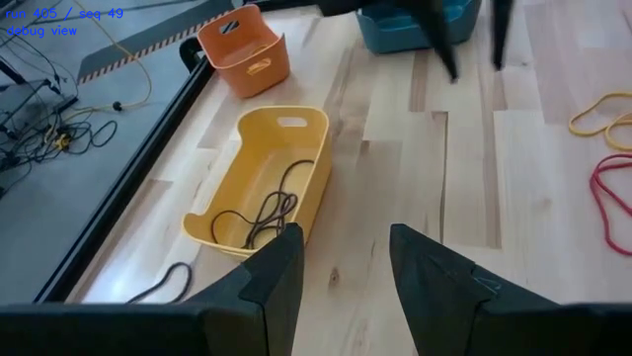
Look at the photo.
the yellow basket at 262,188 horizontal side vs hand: left
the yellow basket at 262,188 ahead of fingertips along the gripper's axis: 9 in
